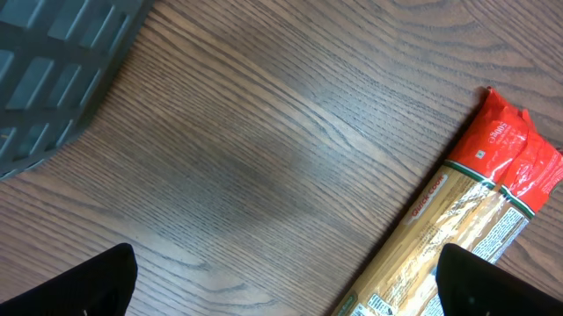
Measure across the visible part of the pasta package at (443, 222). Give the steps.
Real size ~ 8.0 cm
Endpoints: (414, 202), (496, 259)
Size in pixels = sqrt((496 - 414)**2 + (259 - 202)**2) = 100 px
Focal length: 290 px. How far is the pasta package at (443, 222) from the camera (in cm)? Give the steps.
Distance = focal length * real size / size in pixels = 290 * 8.0 / 100 = 23.2 cm
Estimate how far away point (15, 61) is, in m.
0.138
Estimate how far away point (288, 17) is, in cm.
21.8
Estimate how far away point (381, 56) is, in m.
0.226
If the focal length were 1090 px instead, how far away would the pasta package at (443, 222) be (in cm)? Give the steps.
Distance = focal length * real size / size in pixels = 1090 * 8.0 / 100 = 87.2 cm
